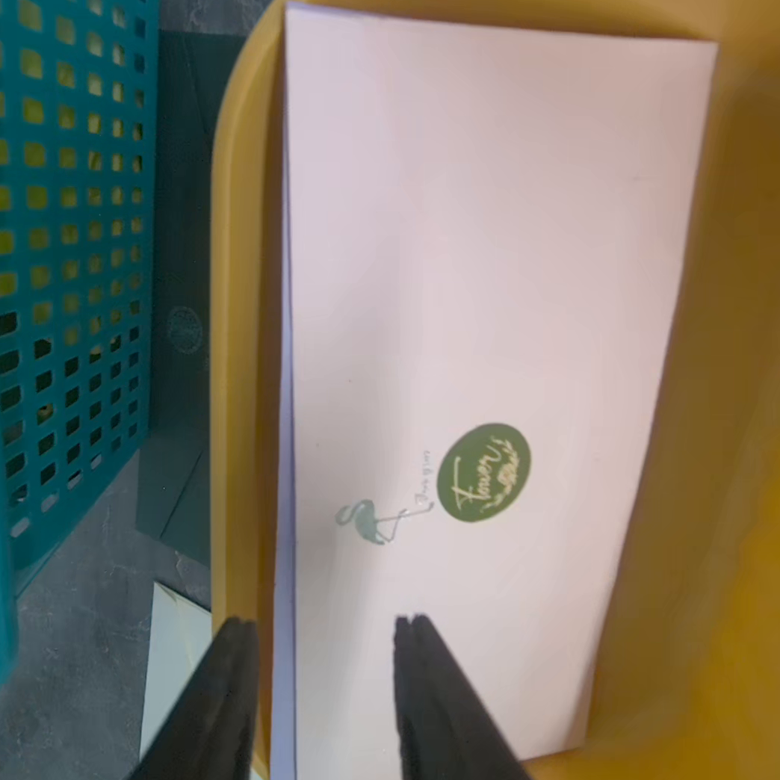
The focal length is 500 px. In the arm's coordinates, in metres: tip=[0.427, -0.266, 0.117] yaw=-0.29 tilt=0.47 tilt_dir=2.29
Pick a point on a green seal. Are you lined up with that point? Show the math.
Green seal: pixel (485, 465)
Where the gripper would land: (392, 507)
Offset right in the picture ~ 0.023 m
Offset up in the picture ~ 0.008 m
Picture right, in the arm's axes = (cos(yaw), sin(yaw)) = (cos(-0.29), sin(-0.29)) = (0.958, -0.286)
Picture up, in the arm's axes = (-sin(yaw), cos(yaw)) = (0.286, 0.958)
Move = offset right * picture right + offset up * picture up = 0.023 * (0.958, -0.286) + 0.008 * (0.286, 0.958) = (0.024, 0.001) m
New position = tip + move = (0.427, -0.266) + (0.024, 0.001) = (0.451, -0.265) m
Distance to move = sqrt(0.024**2 + 0.001**2) = 0.024 m
Lined up (within 0.02 m)? 0.024 >= 0.02, so no
